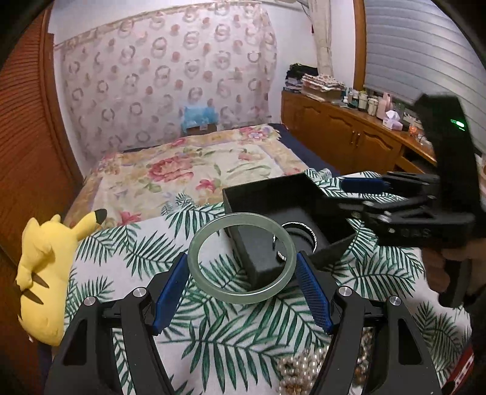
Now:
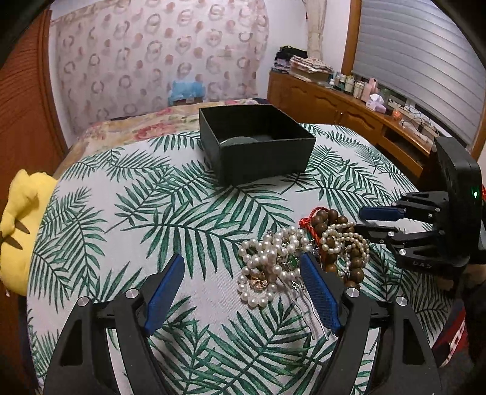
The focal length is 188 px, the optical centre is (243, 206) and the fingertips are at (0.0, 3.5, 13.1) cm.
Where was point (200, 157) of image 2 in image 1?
[228, 250]
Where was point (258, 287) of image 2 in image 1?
[293, 393]
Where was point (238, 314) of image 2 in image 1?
out of view
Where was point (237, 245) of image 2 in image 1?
[275, 359]
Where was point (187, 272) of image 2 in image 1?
[231, 385]
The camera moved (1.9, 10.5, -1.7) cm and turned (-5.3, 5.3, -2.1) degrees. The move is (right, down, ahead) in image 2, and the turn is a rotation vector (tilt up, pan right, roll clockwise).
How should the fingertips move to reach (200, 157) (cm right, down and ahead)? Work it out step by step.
Same point in image 1: (228, 250)
Lens distortion: small
With the camera's turn undone = (228, 250) rotated by (5.3, -5.3, 2.1) degrees = (209, 232)
Disparity in y = 232 − 157 = 75 px
Pixels from centre = 232 − 206 = 26 px
Depth = (focal length × move down − pixels from centre × move ahead) ÷ disparity = (188 × 10.5 − 26 × (-1.7)) ÷ 75 = (1974 − (-44.2)) ÷ 75 = 2018.2 ÷ 75 = 26.9 cm
Right of the camera ≈ -6.3 cm
Down from the camera ≈ -7.3 cm
Offset = (right, down, depth) − fingertips = (-6.3, -7.3, 26.9) − (0.0, 3.5, 13.1) = (-6.3, -10.8, 13.8) cm
Would the fingertips close on that exact spot? no
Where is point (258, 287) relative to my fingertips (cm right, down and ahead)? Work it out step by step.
Same point in image 1: (293, 393)
Lens distortion: too large to triangulate
Depth ≈ 14.5 cm
Right of the camera ≈ 1.3 cm
Down from the camera ≈ 6.7 cm
Offset = (right, down, depth) − fingertips = (1.3, 6.7, 14.5) − (0.0, 3.5, 13.1) = (1.3, 3.2, 1.4) cm
Would the fingertips close on that exact spot? no
